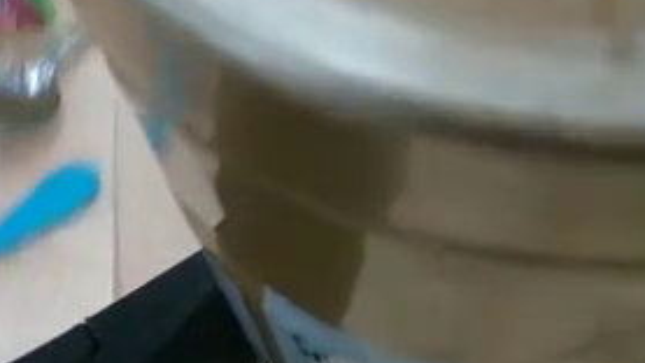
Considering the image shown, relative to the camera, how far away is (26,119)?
32.0cm

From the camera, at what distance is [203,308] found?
0.08 m

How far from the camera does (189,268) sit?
0.09 m

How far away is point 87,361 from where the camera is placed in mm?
70

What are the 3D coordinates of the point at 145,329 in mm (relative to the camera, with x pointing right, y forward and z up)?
(-17, 76, -14)

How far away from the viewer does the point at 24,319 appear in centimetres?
27.3

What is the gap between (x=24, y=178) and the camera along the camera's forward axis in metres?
0.31

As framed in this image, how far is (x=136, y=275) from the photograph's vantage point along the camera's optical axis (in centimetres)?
29.6

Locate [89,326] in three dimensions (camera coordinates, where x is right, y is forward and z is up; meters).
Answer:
(-0.022, 0.078, -0.014)

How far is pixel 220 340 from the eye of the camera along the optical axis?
0.09 metres

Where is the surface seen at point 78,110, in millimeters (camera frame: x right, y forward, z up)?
(-106, 343, 32)

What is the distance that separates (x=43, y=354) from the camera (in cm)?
7.2
